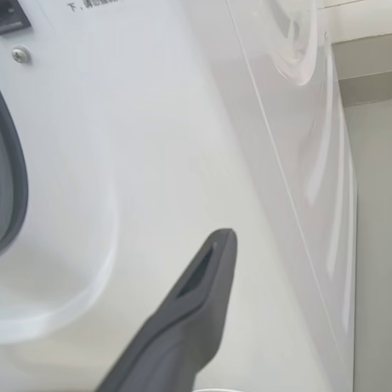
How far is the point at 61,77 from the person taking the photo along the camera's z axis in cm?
20.7

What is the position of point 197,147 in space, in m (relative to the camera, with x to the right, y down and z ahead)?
(0.001, -0.022, 0.192)

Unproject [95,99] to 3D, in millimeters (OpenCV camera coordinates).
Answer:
(-42, -42, 196)

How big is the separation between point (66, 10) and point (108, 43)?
1.8 cm

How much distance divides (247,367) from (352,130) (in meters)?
0.533

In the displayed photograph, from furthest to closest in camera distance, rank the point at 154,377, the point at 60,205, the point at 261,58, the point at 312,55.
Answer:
the point at 312,55 > the point at 60,205 > the point at 261,58 > the point at 154,377

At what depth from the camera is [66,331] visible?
34.2 centimetres

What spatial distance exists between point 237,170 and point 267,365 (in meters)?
0.175

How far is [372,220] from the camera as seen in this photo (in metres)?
0.549

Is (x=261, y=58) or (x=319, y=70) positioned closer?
(x=261, y=58)

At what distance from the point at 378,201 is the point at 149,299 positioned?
16.18 inches

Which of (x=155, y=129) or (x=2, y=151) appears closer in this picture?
(x=155, y=129)

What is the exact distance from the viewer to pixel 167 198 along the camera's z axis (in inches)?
8.68

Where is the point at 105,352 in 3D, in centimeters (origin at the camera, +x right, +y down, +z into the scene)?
(-6.5, 11.8, 34.9)

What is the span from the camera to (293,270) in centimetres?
24.9

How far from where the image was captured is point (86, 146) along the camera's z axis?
0.740 feet

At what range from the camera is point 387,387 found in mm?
387

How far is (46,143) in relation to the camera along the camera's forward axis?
9.53 inches

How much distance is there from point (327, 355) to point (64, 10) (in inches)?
10.76

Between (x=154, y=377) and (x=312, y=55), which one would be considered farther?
(x=312, y=55)

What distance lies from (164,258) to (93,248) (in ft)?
0.160

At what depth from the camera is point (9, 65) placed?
0.217m

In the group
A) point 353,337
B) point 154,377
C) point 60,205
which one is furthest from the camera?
point 353,337
